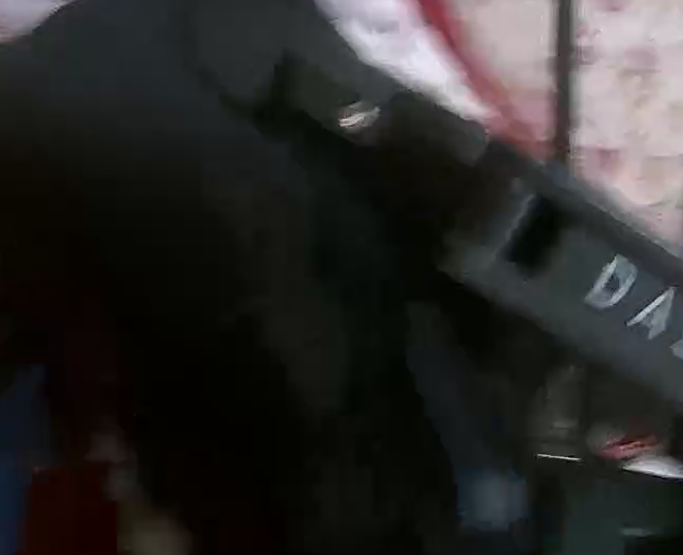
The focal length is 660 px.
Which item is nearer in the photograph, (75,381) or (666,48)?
(75,381)

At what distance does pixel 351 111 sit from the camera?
11.0cm

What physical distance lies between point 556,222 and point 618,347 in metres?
0.02

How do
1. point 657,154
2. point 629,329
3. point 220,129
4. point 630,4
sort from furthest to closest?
1. point 657,154
2. point 630,4
3. point 220,129
4. point 629,329

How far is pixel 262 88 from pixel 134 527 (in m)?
0.09

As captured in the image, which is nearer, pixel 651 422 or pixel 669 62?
pixel 651 422

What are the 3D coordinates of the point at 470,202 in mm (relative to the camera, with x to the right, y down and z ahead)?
(17, -9, 84)

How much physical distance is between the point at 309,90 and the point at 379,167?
0.059ft

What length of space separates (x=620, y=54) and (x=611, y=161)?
9.0cm

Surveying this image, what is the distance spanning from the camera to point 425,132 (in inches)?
3.96

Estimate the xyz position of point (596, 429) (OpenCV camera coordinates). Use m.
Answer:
(0.056, 0.035, 0.135)

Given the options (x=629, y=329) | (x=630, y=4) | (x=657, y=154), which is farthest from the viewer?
(x=657, y=154)

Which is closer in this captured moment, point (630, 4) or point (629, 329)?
point (629, 329)

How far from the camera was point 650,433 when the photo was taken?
122 millimetres

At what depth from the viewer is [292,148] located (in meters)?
0.12

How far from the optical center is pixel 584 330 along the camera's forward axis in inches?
3.29

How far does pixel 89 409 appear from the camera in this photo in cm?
11.9

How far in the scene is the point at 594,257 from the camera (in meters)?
0.08

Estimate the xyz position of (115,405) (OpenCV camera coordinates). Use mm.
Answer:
(-44, 27, 123)

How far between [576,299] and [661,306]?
13mm

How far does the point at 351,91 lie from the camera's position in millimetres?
110

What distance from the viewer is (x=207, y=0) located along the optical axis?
0.12 metres
